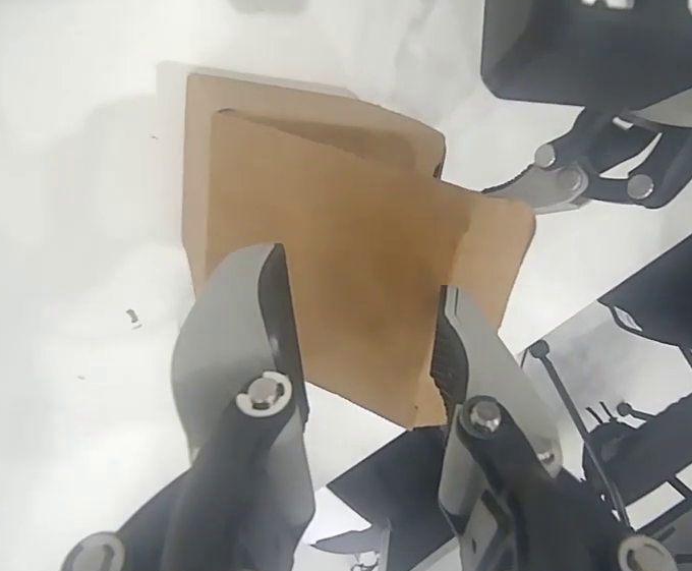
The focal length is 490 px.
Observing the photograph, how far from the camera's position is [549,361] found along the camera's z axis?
4.919ft

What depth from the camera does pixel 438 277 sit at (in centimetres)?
12.8

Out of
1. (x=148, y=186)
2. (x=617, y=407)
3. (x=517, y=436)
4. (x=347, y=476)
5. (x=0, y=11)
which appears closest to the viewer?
(x=517, y=436)

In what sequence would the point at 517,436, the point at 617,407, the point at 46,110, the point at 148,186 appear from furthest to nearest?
the point at 617,407 → the point at 148,186 → the point at 46,110 → the point at 517,436

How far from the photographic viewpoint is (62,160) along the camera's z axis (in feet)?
0.675

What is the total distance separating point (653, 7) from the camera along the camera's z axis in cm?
6.8

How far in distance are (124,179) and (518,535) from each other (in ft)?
0.687

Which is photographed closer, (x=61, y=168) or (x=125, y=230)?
(x=61, y=168)

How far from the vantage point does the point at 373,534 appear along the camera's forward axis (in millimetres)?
1076

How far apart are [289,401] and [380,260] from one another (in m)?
0.055

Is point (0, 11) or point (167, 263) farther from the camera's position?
point (167, 263)

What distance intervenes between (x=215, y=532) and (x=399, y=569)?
0.639 meters

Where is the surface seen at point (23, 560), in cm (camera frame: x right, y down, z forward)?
(-20.1, 17.1, 30.1)

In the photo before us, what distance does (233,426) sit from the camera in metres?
0.085

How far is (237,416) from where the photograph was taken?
0.087 metres

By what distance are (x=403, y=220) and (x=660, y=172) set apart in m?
0.089

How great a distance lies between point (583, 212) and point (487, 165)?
10.0cm

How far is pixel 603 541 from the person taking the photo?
71mm

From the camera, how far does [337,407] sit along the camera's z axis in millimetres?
340

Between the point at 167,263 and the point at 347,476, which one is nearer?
the point at 167,263

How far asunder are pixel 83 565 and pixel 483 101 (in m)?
0.263

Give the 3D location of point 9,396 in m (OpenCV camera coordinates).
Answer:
(-0.168, 0.055, 0.247)

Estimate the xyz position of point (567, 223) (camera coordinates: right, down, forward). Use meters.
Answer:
(0.156, -0.044, 0.334)
